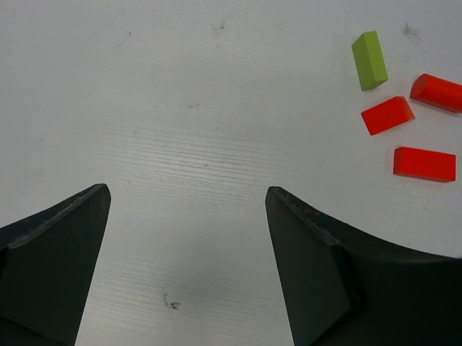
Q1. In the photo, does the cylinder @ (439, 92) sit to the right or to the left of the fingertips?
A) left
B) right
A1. B

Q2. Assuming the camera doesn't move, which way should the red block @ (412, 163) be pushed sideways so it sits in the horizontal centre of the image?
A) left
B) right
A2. A

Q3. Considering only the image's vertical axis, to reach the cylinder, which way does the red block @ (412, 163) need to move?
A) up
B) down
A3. A

